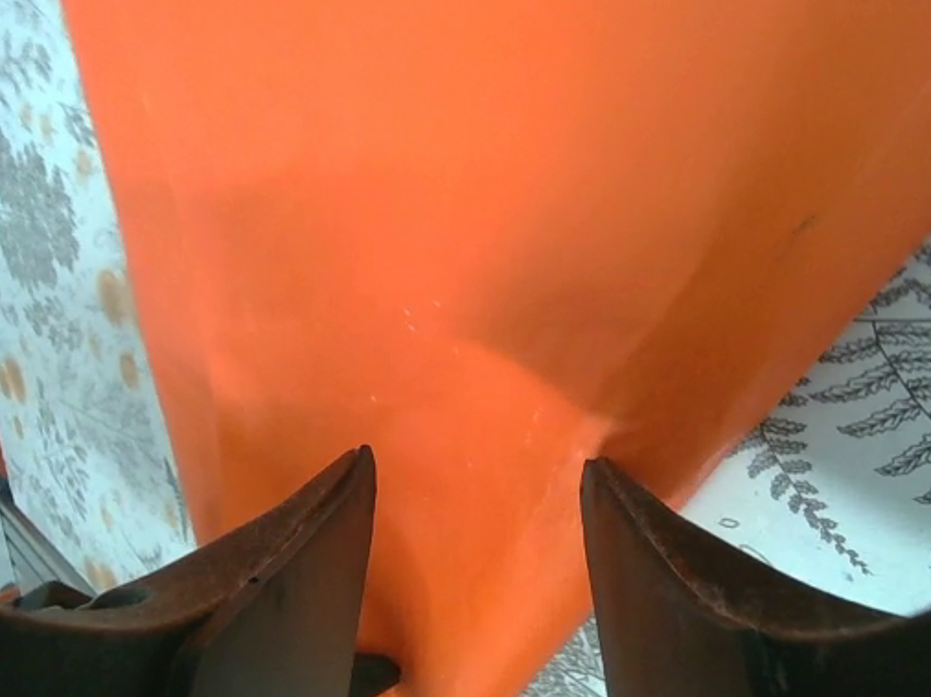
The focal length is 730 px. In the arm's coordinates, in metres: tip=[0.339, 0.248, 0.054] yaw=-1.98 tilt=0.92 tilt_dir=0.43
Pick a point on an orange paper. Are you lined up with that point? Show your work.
Orange paper: pixel (499, 214)
Where the gripper would land if lowered straight down: (576, 427)
Error right in the picture ≈ -0.021 m
Error up in the picture ≈ 0.049 m
Picture right, in the arm's axes = (cos(yaw), sin(yaw)) = (cos(-1.98), sin(-1.98)) = (-0.398, -0.917)
Picture up, in the arm's axes = (-sin(yaw), cos(yaw)) = (0.917, -0.398)
Move = error right × picture right + error up × picture up = -0.021 × (-0.398, -0.917) + 0.049 × (0.917, -0.398) = (0.053, 0.000) m
New position = tip + move = (0.339, 0.248) + (0.053, 0.000) = (0.392, 0.248) m
Length of the move = √(0.053² + 0.000²) = 0.053 m
Lined up (within 0.02 m)? 0.053 ≥ 0.02, so no
